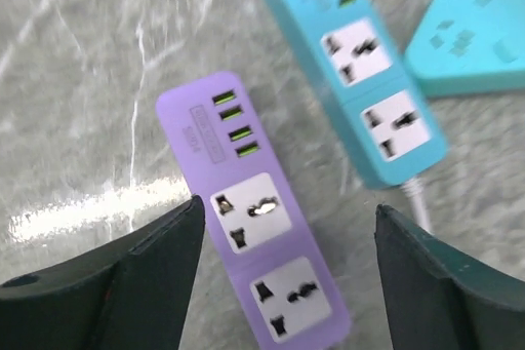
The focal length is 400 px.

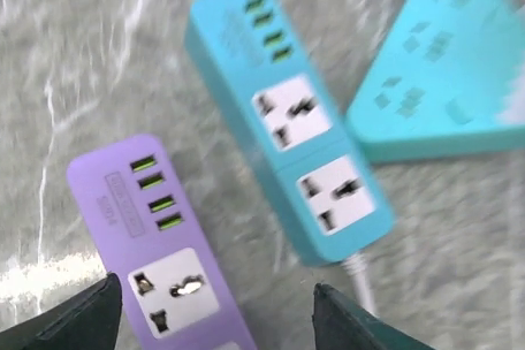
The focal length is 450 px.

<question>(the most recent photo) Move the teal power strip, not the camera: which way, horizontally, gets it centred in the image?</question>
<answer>Left.</answer>
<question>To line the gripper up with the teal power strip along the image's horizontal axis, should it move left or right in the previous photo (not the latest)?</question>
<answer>Right.</answer>
